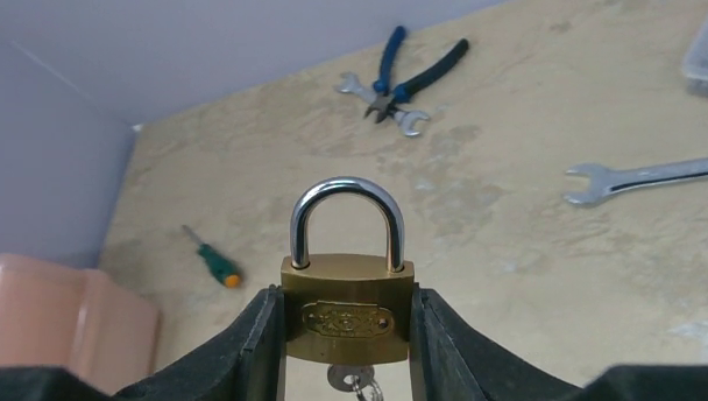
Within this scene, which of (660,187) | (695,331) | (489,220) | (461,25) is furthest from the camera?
(461,25)

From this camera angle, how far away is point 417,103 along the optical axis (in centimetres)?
62.0

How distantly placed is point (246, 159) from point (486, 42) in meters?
0.359

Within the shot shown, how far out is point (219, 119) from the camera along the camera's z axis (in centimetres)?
80.0

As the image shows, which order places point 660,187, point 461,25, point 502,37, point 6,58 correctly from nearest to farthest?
1. point 660,187
2. point 502,37
3. point 461,25
4. point 6,58

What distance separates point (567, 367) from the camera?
0.413 m

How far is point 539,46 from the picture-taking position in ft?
1.877

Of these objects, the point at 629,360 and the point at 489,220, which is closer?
the point at 629,360

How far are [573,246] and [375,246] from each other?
202 millimetres

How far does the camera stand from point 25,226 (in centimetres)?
72.3

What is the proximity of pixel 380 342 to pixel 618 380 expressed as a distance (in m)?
0.106

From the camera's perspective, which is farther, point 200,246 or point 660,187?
point 200,246

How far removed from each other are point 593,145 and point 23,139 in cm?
76.8

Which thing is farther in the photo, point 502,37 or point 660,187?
point 502,37

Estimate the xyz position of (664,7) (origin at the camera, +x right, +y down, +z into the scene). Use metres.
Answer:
(0.324, -0.201, 0.520)

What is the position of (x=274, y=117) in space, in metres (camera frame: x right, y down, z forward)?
(-0.116, -0.121, 0.738)

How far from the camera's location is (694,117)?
17.91 inches

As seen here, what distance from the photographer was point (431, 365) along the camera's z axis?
101 millimetres

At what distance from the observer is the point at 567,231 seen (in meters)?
0.464

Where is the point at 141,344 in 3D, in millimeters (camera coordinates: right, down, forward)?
(-261, 177, 619)

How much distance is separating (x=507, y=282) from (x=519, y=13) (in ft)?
1.107

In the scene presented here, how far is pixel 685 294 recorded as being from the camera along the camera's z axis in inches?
15.63

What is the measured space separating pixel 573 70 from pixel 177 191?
56.6cm
